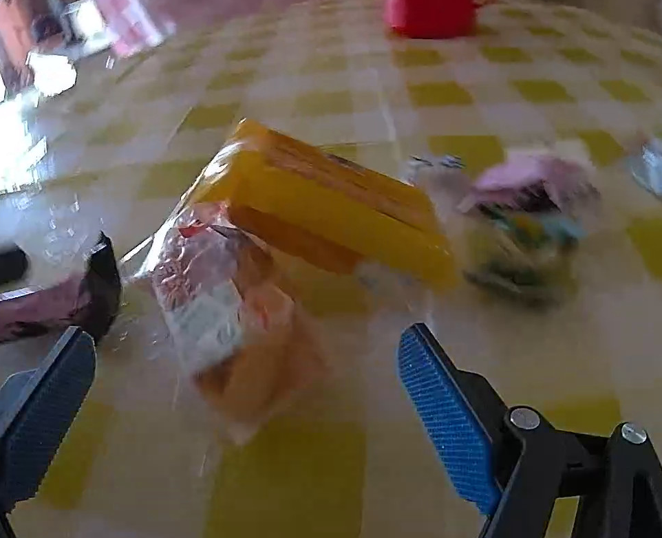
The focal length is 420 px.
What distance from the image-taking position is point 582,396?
0.508 ft

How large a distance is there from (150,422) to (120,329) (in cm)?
6.2

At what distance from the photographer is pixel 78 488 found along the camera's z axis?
0.460 feet

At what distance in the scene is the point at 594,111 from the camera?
324 mm

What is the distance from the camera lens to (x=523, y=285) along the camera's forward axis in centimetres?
18.5

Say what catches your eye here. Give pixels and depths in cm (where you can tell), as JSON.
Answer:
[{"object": "small clear wrapper", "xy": [660, 168]}, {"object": "pink packet", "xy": [20, 312], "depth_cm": 18.8}, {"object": "yellow box", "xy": [329, 202], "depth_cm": 16.1}]

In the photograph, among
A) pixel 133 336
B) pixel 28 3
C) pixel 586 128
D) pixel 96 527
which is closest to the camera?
pixel 96 527

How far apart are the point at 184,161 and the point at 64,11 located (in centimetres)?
440.4

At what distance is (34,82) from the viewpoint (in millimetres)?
3738

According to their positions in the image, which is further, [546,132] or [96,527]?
[546,132]

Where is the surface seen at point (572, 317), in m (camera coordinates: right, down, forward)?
(0.120, 0.027, 0.184)

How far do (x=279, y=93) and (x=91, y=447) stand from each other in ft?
1.220

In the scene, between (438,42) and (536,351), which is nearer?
(536,351)

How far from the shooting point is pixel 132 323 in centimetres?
20.6

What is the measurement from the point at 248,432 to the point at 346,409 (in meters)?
0.040

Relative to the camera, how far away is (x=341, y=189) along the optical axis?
0.549 ft

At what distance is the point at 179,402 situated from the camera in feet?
0.566

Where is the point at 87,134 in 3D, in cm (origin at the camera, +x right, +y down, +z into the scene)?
(-27.5, -15.1, 40.8)
